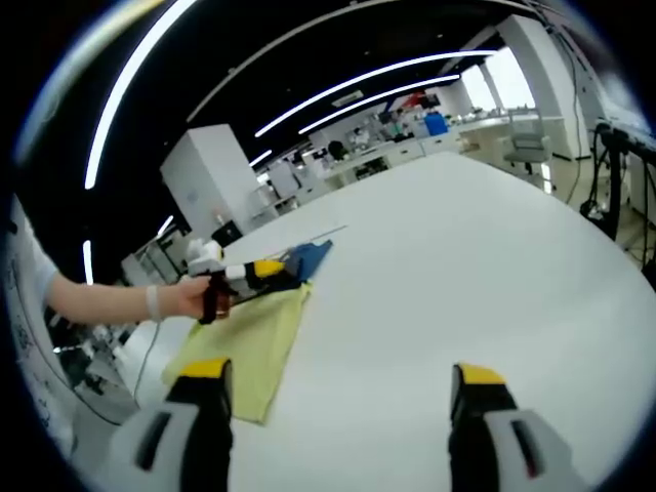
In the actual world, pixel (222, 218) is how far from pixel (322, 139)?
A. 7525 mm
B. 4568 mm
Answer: B
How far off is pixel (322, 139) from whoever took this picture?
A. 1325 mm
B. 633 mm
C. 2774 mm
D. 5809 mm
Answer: D
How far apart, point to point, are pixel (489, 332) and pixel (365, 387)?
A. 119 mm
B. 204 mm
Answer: A
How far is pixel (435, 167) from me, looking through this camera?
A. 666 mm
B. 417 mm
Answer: A
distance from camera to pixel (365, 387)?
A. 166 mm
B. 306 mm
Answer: A
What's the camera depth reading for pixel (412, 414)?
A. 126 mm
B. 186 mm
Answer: A
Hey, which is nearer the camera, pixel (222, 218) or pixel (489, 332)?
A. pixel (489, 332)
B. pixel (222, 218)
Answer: A
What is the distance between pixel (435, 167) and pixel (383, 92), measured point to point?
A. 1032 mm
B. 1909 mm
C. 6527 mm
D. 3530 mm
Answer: C
